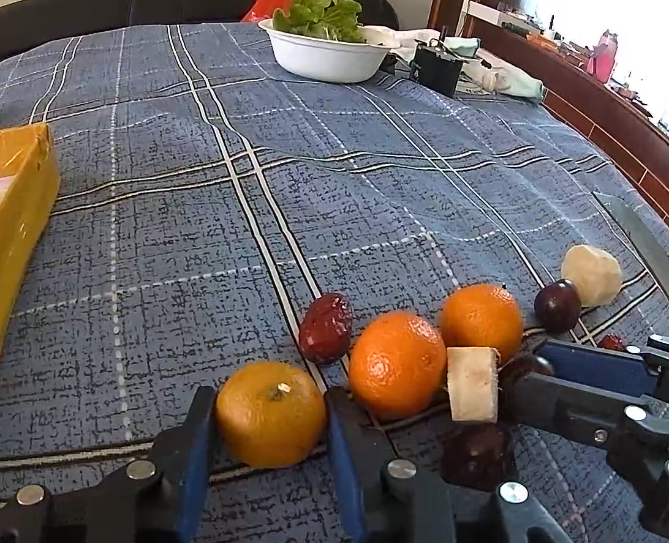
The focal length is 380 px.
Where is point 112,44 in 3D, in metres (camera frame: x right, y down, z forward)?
(-0.297, -0.337, 0.398)

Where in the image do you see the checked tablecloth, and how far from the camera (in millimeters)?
(176, 206), 185 millimeters

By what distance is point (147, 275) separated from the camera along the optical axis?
152 millimetres

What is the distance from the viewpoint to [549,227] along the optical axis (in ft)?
0.824

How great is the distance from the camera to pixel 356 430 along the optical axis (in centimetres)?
9.3

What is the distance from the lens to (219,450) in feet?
0.361

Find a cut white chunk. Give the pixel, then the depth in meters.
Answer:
(473, 384), 0.111 meters

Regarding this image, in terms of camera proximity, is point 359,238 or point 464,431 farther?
point 359,238

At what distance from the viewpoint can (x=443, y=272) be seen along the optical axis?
0.189m

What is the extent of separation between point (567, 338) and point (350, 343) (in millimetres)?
134

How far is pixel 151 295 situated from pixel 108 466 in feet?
0.243

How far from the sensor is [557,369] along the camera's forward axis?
136mm

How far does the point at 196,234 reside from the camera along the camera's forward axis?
0.175 m

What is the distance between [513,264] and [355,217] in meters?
0.101

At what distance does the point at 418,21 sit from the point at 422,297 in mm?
1862

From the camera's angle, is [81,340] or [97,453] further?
[81,340]

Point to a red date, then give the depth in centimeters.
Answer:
(326, 327), 13.8 centimeters

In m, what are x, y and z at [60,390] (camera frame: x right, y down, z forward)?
(-0.100, 0.043, 0.107)

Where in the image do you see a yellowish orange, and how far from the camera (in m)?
(271, 415), 0.095 m

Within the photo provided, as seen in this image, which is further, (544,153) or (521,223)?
(544,153)

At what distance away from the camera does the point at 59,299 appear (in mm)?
133
